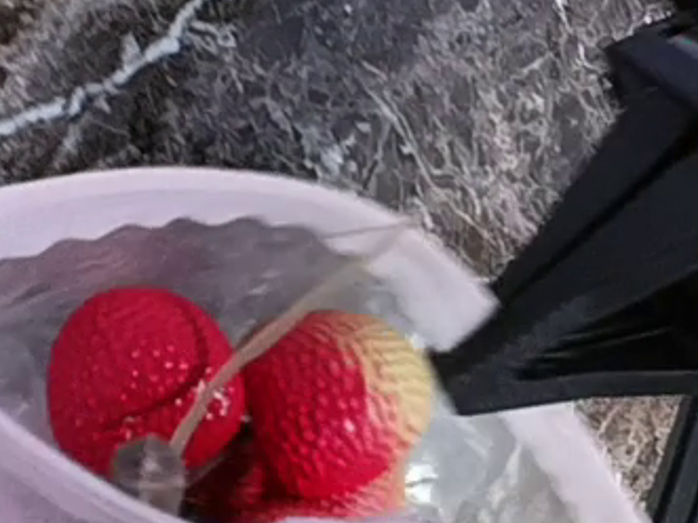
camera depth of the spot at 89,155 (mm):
254
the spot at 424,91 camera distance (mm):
338
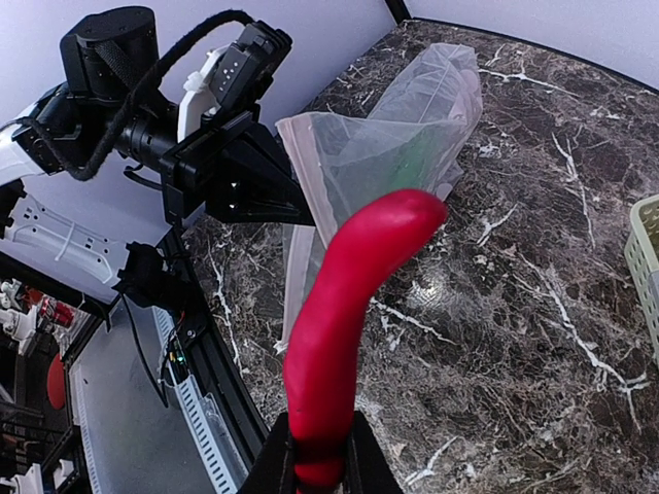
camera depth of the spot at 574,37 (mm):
392
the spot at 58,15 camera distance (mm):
397
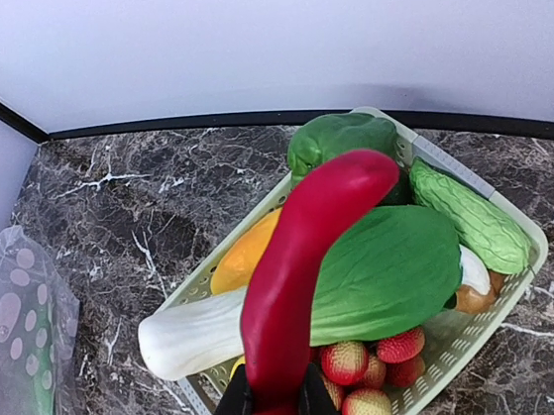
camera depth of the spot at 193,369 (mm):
216
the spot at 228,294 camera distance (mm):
230
